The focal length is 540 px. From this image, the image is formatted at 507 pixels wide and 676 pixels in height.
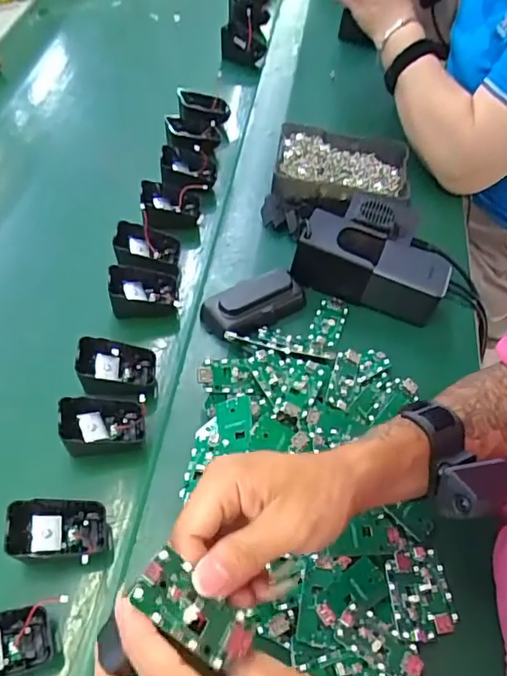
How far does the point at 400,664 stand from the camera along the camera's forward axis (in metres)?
0.343

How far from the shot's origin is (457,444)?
36.4 centimetres

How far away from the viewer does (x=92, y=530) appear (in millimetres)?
402

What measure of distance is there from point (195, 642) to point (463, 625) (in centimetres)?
25.3

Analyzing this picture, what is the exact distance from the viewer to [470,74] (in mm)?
759

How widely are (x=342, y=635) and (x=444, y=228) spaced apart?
1.609 feet

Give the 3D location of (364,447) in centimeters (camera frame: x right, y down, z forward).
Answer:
(6.8, 6.8, 31.8)

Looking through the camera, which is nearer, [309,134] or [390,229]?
[390,229]

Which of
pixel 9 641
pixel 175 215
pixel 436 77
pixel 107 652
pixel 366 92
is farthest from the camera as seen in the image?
pixel 366 92

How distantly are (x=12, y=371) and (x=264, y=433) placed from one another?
368 mm

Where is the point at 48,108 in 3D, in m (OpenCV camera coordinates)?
(-0.330, -0.361, 0.940)

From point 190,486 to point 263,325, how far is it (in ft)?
0.626

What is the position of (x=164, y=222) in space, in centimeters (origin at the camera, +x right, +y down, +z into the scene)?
(-9.8, -12.3, 62.5)

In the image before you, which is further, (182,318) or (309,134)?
(309,134)

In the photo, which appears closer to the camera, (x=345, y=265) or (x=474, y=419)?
(x=474, y=419)

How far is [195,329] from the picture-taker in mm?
548

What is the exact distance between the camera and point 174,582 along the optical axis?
0.775ft

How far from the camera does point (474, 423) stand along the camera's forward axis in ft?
1.221

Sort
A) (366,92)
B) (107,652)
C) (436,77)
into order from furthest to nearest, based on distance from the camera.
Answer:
(366,92)
(436,77)
(107,652)

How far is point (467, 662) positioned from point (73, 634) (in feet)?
0.950

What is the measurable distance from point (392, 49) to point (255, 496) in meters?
0.678

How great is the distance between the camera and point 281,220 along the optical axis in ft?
2.118

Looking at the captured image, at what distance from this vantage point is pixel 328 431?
451mm
